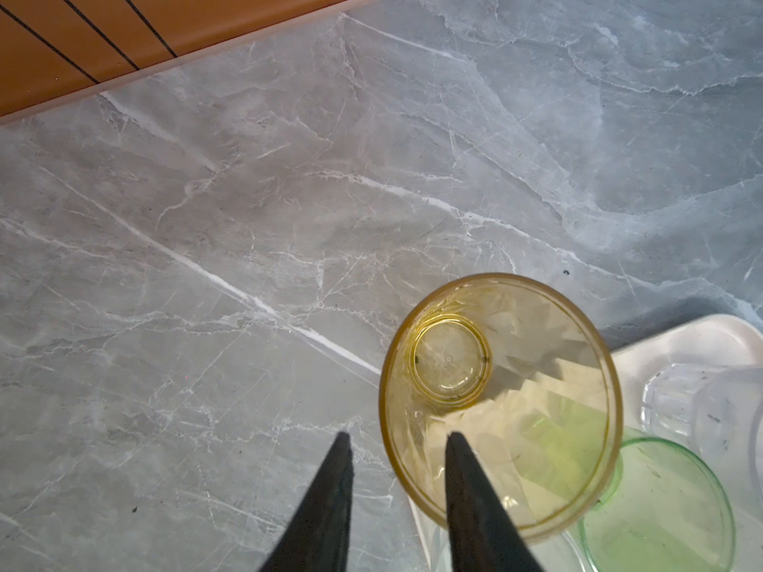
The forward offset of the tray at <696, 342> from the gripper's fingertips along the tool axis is 0.136 metres.
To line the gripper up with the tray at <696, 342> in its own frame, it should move 0.218 metres right and 0.079 metres down.
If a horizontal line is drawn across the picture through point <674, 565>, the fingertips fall above it.
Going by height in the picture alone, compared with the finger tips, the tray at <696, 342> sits higher.
